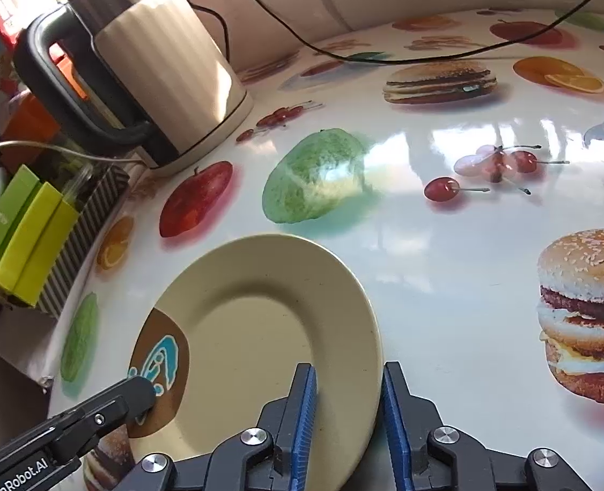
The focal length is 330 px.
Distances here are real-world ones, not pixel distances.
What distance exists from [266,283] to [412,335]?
0.07m

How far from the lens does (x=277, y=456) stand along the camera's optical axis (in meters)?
0.07

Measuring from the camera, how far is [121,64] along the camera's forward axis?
0.23m

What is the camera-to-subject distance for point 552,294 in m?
0.11

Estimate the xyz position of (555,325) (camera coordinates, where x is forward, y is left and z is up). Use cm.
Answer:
(9.9, -10.0, -2.9)

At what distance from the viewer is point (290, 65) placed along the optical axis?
391 mm

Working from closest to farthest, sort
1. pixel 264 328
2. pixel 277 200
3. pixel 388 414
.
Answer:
pixel 388 414 → pixel 264 328 → pixel 277 200

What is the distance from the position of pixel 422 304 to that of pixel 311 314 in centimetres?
4.9

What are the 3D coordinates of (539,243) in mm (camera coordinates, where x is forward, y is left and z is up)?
(122, -107, 4)

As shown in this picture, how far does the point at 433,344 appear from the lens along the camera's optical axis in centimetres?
12.1

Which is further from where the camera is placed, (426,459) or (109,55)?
(109,55)

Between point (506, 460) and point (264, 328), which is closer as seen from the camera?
point (506, 460)

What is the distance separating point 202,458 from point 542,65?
1.104ft

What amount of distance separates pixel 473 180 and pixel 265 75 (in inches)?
13.68

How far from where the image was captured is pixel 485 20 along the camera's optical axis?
0.28 meters

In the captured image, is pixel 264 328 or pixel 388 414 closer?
pixel 388 414

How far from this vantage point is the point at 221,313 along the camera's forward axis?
17.3cm

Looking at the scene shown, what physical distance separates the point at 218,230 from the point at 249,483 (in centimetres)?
18.9

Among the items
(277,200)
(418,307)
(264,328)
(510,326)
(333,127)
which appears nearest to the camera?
(510,326)

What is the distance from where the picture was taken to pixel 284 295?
0.513ft

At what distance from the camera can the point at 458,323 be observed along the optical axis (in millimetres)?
121

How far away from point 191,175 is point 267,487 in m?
0.30

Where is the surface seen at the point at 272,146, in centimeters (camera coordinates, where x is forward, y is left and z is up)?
(26.8, 2.6, 8.3)
